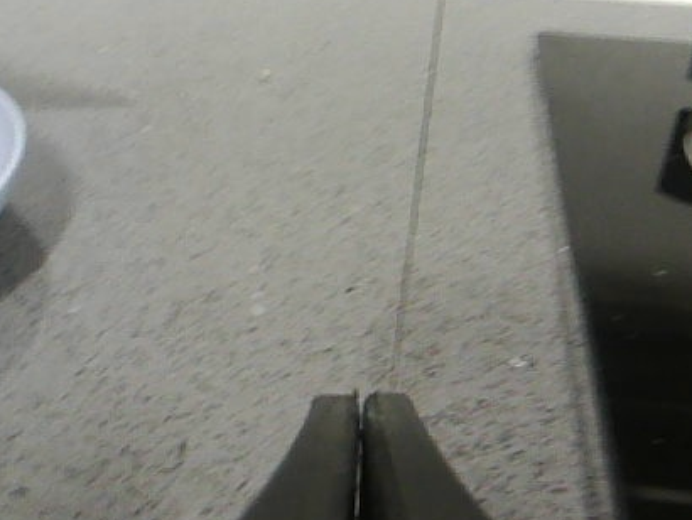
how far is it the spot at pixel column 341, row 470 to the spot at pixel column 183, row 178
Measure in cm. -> 27 centimetres
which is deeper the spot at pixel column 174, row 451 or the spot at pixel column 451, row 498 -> The spot at pixel column 174, row 451
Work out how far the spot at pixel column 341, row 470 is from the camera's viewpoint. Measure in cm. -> 9 centimetres
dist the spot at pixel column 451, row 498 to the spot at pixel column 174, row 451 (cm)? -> 14 centimetres
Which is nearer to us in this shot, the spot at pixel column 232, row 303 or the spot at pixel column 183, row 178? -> The spot at pixel column 232, row 303
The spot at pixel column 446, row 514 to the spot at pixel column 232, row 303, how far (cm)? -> 19 centimetres
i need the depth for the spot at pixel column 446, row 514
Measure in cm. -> 8 centimetres
